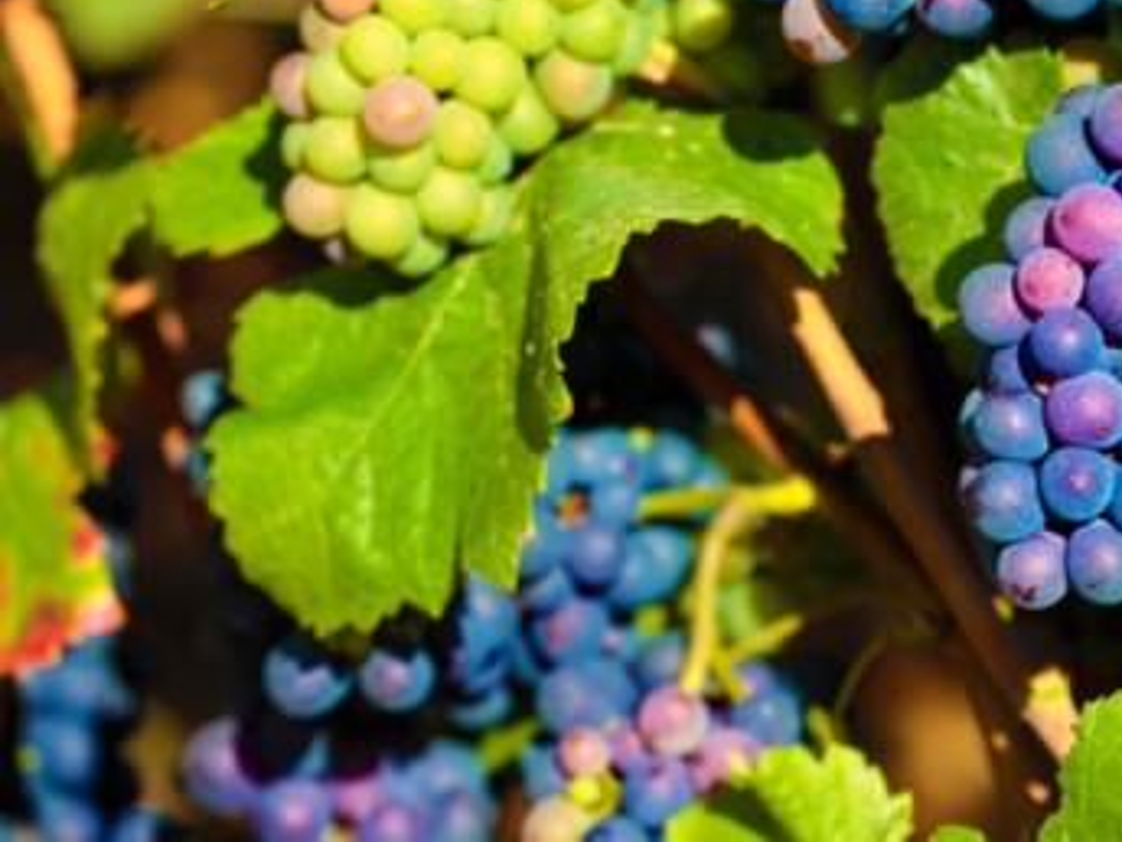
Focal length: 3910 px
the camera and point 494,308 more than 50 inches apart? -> No.
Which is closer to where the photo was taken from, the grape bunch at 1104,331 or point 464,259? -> grape bunch at 1104,331
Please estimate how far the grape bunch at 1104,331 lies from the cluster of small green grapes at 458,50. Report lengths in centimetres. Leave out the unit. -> 15.1
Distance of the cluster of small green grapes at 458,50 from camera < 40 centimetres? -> No.
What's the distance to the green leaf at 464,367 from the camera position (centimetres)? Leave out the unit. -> 75.2
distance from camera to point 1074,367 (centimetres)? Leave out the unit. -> 65.9
